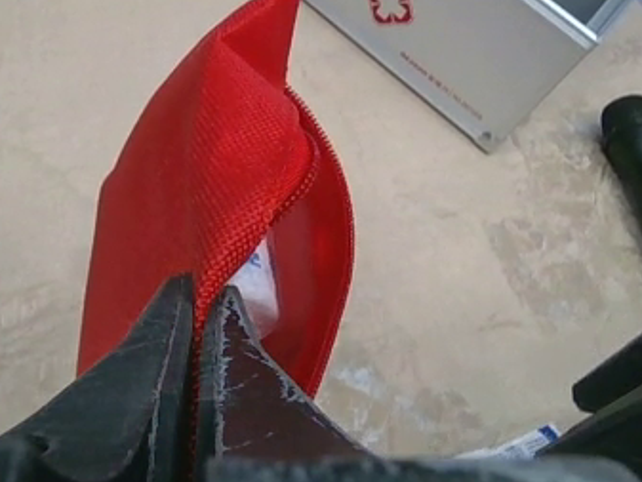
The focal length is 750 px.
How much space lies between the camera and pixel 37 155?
0.40 metres

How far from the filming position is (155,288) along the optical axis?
5.65 inches

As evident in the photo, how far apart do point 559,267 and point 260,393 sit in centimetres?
46.4

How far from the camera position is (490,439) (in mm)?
431

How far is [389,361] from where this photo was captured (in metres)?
0.43

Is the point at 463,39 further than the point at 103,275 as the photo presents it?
Yes

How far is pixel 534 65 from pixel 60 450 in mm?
472

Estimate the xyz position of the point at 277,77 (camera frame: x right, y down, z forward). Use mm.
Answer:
(-12, -43, 194)

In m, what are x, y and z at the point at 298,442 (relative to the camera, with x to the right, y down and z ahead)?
(-0.002, 0.020, 0.076)

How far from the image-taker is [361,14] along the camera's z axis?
1.771ft

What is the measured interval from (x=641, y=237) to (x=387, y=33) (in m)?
0.24

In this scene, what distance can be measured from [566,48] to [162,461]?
0.46m

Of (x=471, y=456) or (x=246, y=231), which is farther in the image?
(x=471, y=456)

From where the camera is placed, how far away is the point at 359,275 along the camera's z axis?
17.67 inches

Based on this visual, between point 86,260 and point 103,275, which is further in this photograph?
point 86,260

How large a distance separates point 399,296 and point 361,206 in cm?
6.3

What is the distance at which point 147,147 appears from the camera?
167 millimetres

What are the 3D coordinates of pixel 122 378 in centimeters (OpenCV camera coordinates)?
(-2.5, 1.7, 9.4)

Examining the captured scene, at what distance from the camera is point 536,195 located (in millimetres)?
555

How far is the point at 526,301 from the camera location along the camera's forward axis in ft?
1.62

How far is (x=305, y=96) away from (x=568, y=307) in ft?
0.73

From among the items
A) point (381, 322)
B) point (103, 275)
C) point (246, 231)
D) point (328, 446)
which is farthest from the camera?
point (381, 322)

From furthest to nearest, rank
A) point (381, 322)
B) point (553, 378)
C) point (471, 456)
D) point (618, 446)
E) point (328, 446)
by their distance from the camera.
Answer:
point (553, 378) → point (381, 322) → point (471, 456) → point (618, 446) → point (328, 446)
